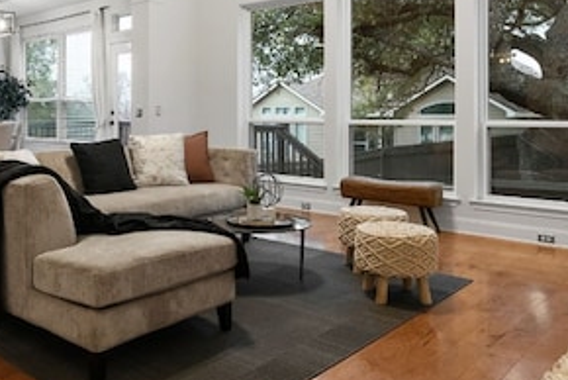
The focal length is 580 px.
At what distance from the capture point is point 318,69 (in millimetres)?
6143

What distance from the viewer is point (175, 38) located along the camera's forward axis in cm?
648

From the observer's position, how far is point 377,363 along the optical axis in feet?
8.94

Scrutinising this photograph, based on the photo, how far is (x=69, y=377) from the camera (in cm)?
233

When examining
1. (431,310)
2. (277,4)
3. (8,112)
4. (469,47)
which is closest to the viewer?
(431,310)

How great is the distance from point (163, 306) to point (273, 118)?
4.25 meters

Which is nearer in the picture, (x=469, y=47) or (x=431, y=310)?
(x=431, y=310)

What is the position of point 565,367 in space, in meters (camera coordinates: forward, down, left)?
(2.78, 0.69, -1.09)

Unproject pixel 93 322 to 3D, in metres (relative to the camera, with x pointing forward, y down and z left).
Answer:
(2.24, 0.51, 0.74)

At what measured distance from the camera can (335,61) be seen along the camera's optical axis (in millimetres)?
5863

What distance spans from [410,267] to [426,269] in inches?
3.2

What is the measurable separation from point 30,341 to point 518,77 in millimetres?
4311

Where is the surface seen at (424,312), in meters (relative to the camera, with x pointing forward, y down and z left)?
(3.40, 0.61, -0.69)

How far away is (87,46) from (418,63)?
4839 millimetres

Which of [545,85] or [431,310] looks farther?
[545,85]

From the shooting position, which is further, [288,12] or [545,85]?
[288,12]

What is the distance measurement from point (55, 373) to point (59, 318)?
8.7 inches

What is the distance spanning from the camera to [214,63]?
21.8 feet

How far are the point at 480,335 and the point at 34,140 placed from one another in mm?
7583

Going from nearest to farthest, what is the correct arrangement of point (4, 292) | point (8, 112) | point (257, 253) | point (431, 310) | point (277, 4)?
point (4, 292) → point (431, 310) → point (257, 253) → point (277, 4) → point (8, 112)

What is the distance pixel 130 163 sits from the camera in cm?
467

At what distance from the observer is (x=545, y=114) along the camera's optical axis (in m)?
5.12

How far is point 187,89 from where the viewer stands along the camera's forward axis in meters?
6.71
